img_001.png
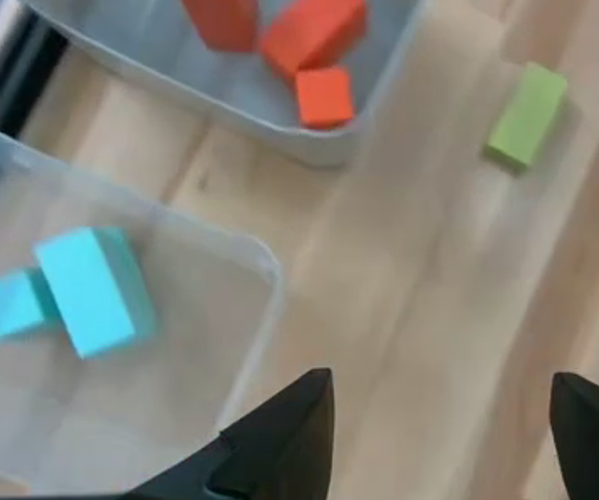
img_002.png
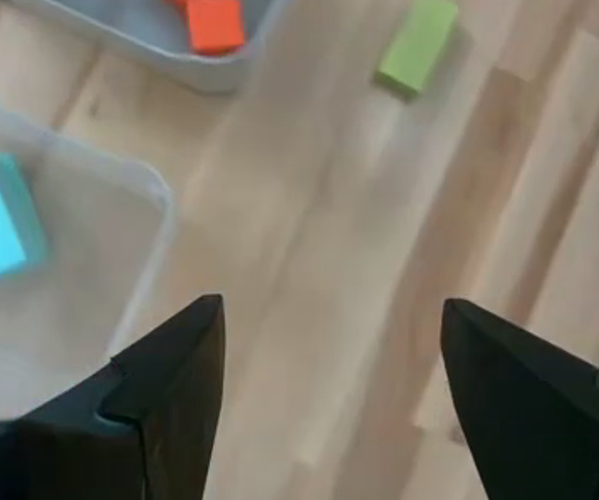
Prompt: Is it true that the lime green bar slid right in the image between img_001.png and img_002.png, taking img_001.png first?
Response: no

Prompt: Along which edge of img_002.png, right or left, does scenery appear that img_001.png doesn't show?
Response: right

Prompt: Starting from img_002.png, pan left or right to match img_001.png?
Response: left

